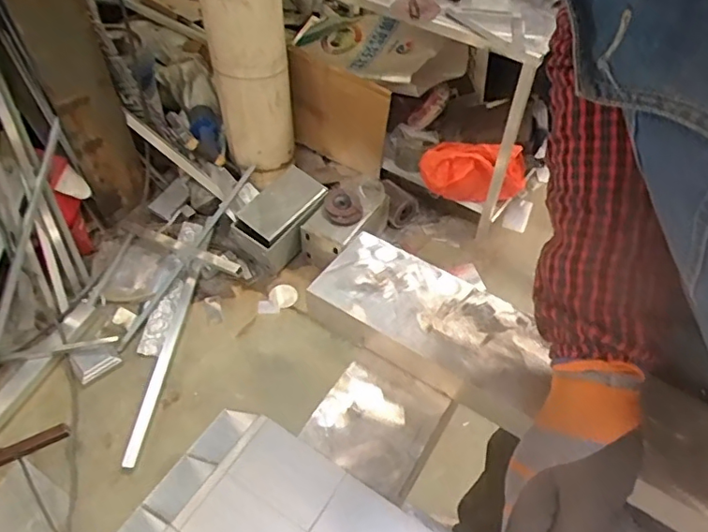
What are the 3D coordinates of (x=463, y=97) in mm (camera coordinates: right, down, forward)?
(343, -528, 1732)

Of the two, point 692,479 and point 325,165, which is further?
point 325,165

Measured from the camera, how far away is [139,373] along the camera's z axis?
1.351 metres

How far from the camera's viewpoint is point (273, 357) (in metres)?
1.366

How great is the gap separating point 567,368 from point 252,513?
24.8 cm

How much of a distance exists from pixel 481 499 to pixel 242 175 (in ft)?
3.509

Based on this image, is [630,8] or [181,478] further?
[181,478]

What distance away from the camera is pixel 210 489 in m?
0.411

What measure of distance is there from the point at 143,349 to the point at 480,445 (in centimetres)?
83.3

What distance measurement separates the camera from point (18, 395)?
127.4 cm

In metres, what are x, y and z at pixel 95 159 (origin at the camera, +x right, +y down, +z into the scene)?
(-0.688, -0.283, 1.469)

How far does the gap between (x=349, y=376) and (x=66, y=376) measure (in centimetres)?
102.7

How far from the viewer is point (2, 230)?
1319mm

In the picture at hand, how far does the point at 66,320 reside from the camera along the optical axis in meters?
1.376

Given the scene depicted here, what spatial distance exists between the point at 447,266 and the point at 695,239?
1335 mm

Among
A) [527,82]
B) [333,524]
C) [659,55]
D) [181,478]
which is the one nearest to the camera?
[659,55]

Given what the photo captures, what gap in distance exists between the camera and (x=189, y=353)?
1.361 meters

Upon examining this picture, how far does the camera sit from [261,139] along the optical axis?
60.86 inches

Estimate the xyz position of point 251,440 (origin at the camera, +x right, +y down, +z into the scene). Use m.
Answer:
(-0.080, 0.137, 0.432)

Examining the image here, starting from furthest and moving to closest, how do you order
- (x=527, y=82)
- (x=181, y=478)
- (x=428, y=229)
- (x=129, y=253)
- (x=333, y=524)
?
(x=428, y=229) > (x=129, y=253) > (x=527, y=82) > (x=181, y=478) > (x=333, y=524)

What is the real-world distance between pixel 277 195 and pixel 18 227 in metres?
0.632

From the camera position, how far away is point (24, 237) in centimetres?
130.6

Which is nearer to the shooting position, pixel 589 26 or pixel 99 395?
pixel 589 26
